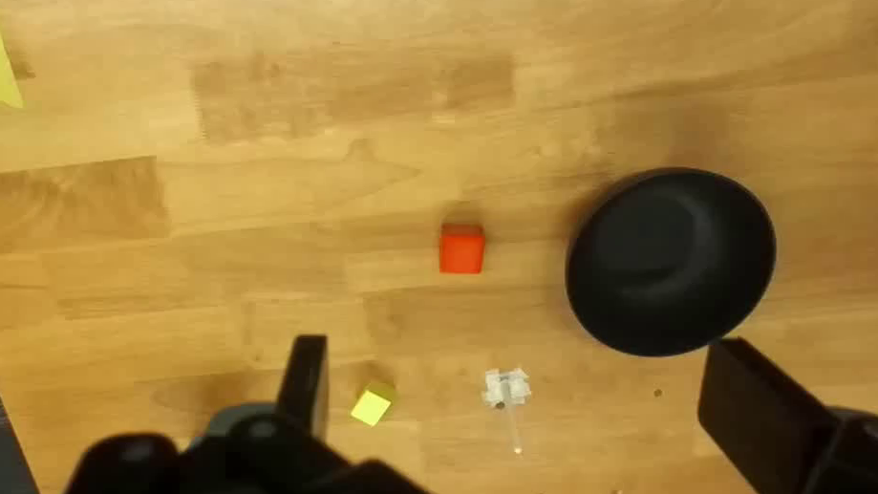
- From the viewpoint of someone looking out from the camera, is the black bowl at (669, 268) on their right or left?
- right
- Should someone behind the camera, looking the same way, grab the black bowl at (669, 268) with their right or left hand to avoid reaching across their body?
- right
